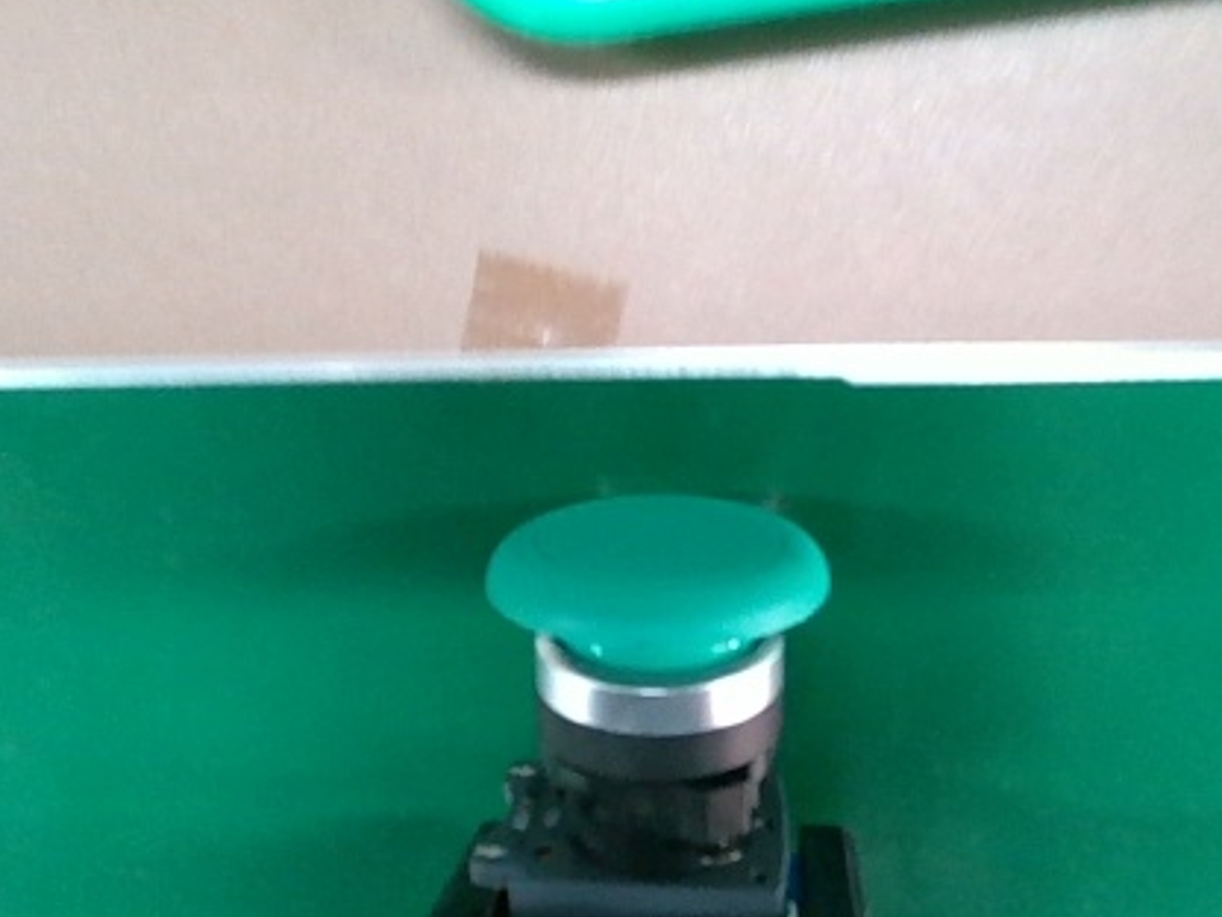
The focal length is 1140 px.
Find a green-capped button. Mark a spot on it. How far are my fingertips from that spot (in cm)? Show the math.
Where the fingertips would meet: at (669, 895), depth ~ 16.4 cm
Green-capped button: at (656, 586), depth ~ 13.1 cm
Ahead = object depth - fingertip depth = 13.1 - 16.4 = -3.3 cm
Right of the fingertips ~ 0.1 cm
Down from the fingertips ~ -4.8 cm
Straight-line distance = sqrt(ahead**2 + right**2 + down**2) = sqrt((-3.3)**2 + 0.1**2 + (-4.8)**2) = 5.8 cm
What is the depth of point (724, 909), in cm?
12.7
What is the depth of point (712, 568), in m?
0.134
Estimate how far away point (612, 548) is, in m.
0.139
